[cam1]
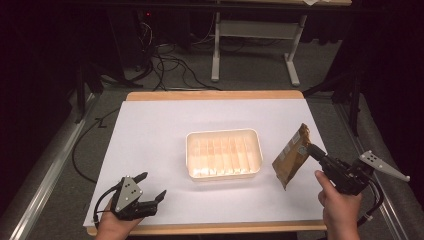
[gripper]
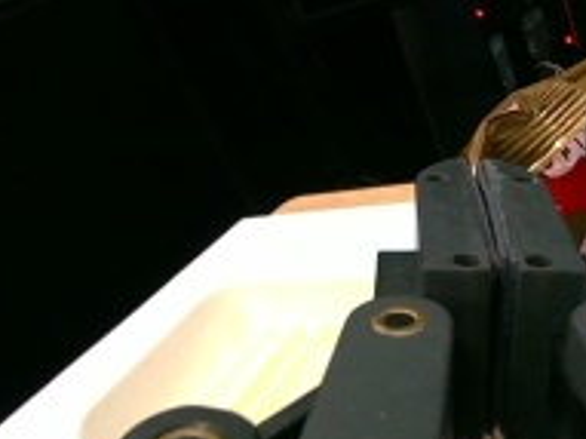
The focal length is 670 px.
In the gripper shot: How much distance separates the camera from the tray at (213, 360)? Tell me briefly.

Roughly 43.5 centimetres.

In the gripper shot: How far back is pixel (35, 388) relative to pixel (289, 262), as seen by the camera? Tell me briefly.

Roughly 66.8 centimetres.

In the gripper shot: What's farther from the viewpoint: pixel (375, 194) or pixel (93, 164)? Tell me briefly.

It's pixel (93, 164).

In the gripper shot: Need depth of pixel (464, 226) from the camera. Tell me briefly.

Depth: 9.0 centimetres.

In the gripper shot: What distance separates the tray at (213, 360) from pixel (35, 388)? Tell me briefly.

Around 100.6 centimetres.

